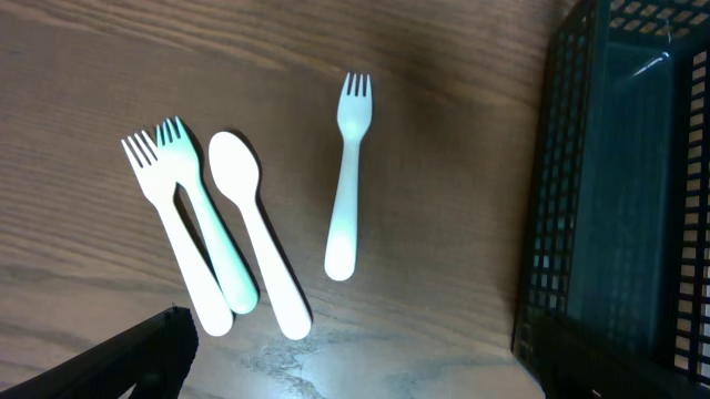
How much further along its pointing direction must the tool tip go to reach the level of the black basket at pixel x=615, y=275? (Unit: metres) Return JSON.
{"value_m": 0.145}
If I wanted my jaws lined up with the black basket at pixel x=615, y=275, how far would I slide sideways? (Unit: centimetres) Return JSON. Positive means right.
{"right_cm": 19.3}
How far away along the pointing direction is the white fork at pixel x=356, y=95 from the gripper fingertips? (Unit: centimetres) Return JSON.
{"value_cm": 21.6}
